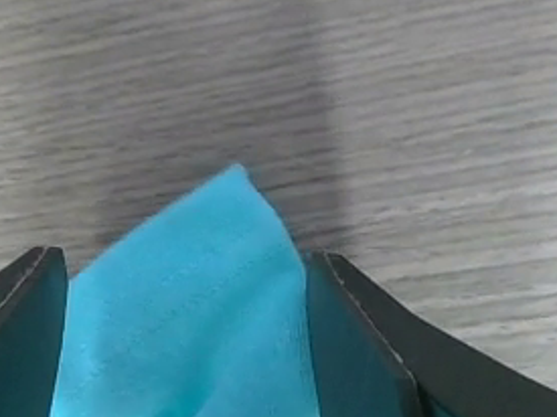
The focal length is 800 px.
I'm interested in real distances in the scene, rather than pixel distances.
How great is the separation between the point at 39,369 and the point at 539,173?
9.8cm

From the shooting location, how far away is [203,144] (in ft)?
0.517

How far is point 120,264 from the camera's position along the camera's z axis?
0.156 meters

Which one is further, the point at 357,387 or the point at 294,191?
the point at 294,191

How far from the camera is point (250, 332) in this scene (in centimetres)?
15.6

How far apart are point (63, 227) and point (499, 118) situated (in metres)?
0.089

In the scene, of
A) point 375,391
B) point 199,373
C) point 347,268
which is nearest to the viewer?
point 375,391

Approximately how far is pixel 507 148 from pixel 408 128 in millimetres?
19

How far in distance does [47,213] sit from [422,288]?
7.7cm

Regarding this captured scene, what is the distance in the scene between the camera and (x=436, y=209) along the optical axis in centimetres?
15.7

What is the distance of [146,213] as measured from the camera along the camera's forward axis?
16.0cm

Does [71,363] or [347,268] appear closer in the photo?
[347,268]

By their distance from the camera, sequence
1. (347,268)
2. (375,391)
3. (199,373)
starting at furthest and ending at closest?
1. (199,373)
2. (347,268)
3. (375,391)

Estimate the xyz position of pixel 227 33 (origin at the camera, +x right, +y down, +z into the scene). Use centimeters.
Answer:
(-1.0, -3.4, 15.5)

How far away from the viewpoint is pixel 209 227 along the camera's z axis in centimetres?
15.5

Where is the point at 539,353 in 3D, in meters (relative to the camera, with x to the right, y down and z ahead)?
(0.050, 0.028, 0.160)

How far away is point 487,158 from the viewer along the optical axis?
156 mm

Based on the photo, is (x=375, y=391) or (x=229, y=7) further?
(x=229, y=7)

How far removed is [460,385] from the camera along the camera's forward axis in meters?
0.087

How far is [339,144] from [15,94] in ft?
0.218

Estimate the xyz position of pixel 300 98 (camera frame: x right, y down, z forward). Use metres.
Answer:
(0.004, -0.022, 0.156)

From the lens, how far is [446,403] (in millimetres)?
81
